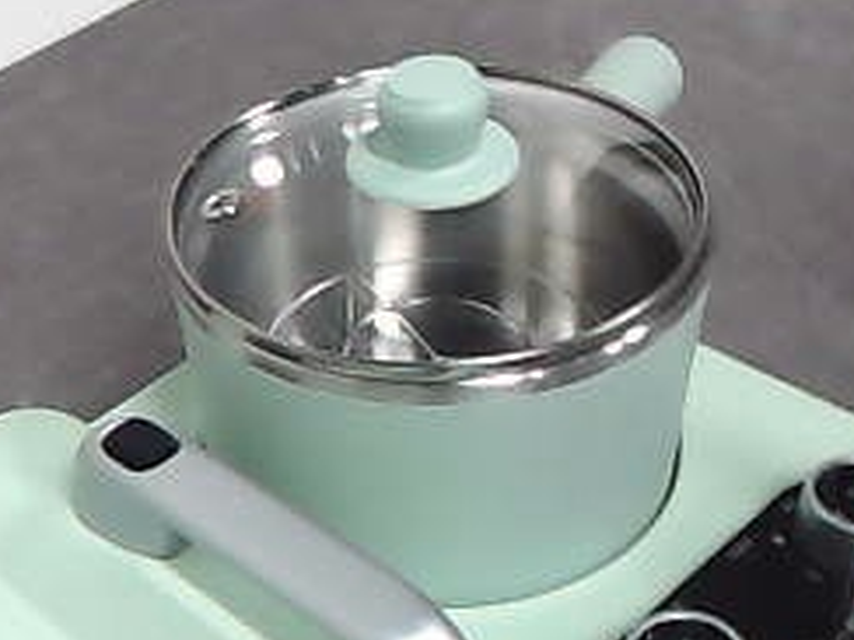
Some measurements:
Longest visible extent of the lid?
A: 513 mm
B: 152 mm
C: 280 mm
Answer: B
